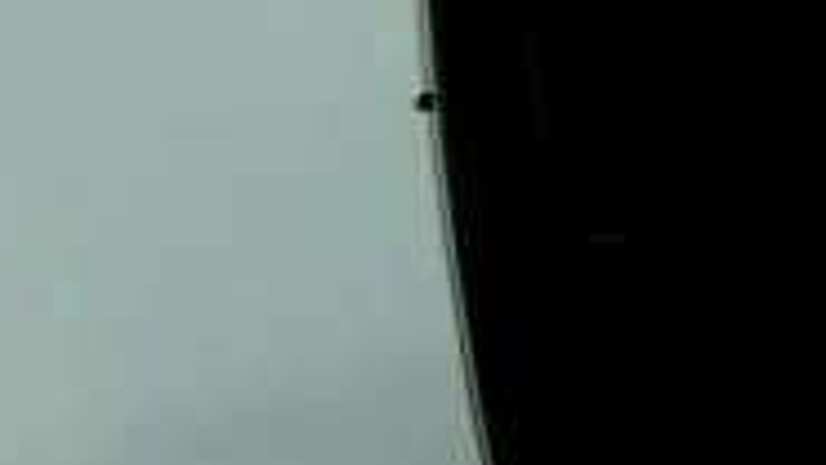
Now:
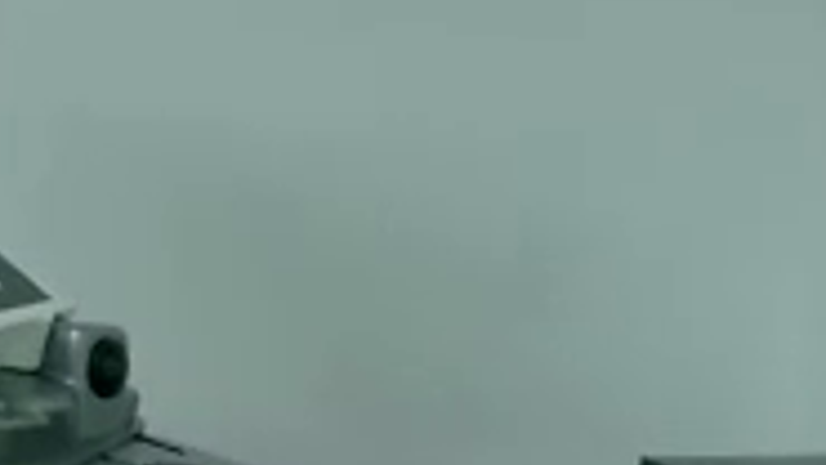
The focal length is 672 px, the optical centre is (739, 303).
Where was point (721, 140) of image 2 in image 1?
out of view
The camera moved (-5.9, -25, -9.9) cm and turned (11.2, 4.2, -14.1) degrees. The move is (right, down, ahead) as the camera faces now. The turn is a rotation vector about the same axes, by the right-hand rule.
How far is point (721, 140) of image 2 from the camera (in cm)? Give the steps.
Match in image 1: out of view, so can't triangulate
Estimated depth ≈ 69.4 cm
